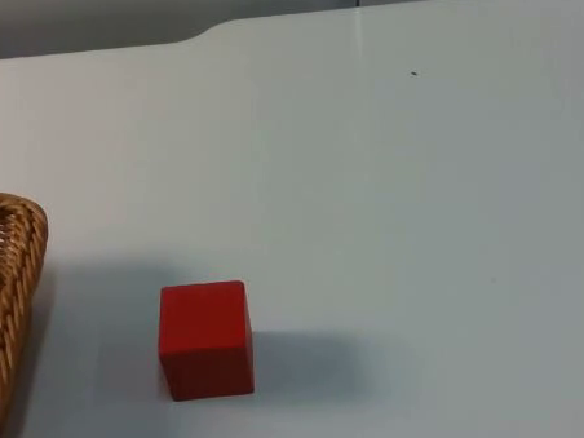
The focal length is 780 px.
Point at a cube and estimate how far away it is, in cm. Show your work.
Pixel: (204, 349)
Edges: (200, 285), (209, 397)
Size in the image = √((209 − 200)² + (397 − 285)²) = 112 px
True size ≈ 6.6 cm
Distance = focal length × true size / size in the image = 780 × 6.6 / 112 = 46.0 cm
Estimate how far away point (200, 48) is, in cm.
72.5
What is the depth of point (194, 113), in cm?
66.2
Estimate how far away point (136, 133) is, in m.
0.647
